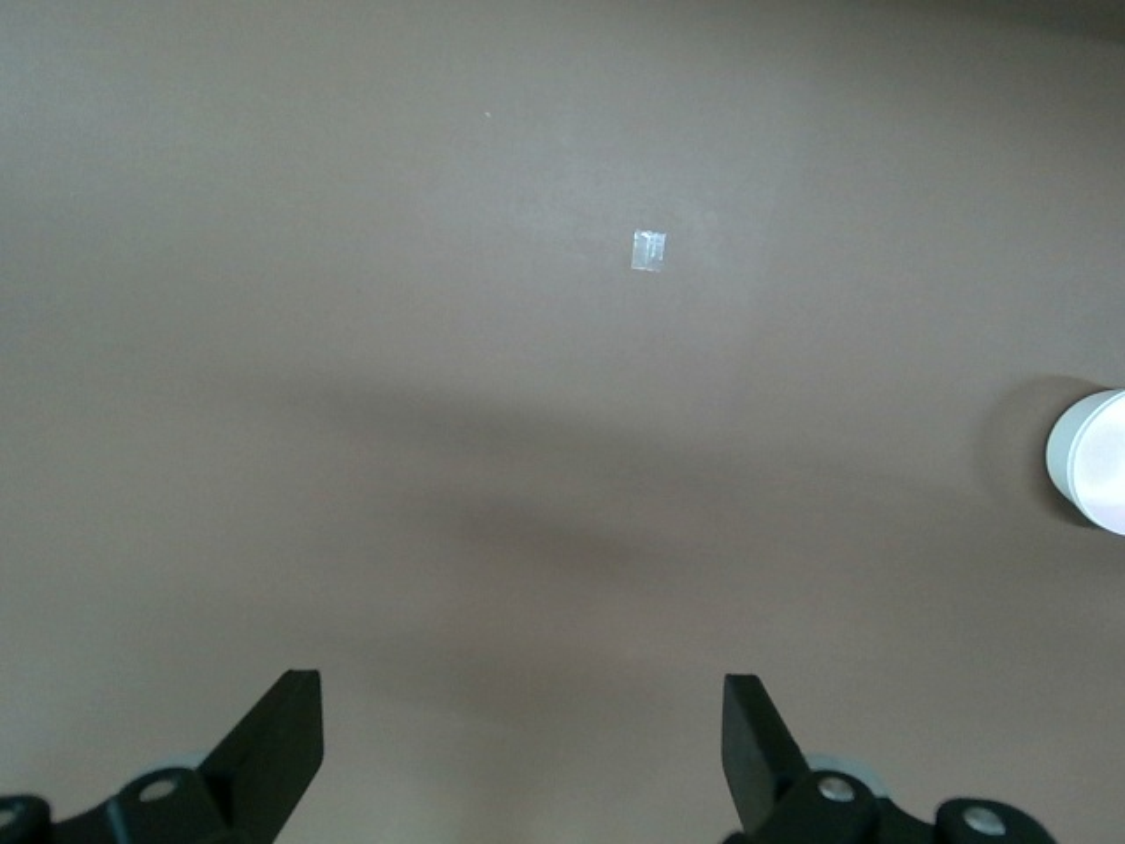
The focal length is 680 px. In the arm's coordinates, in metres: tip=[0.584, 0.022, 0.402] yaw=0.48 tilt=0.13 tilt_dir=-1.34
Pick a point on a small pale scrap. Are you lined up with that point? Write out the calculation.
Small pale scrap: at (647, 252)
Going straight down, the gripper lands at: (571, 397)
Error right in the image ≈ 0.061 m
Error up in the image ≈ 0.116 m
Image right, in the arm's axes = (cos(yaw), sin(yaw)) = (cos(0.48), sin(0.48)) = (0.887, 0.462)
Image up, in the arm's axes = (-sin(yaw), cos(yaw)) = (-0.462, 0.887)
Move = error right * image right + error up * image up = 0.061 * (0.887, 0.462) + 0.116 * (-0.462, 0.887) = (0.001, 0.131) m
New position = tip + move = (0.584, 0.022) + (0.001, 0.131) = (0.585, 0.153) m
Distance to move = sqrt(0.001^2 + 0.131^2) = 0.131 m
Lined up (within 0.02 m)? 0.131 >= 0.02, so no
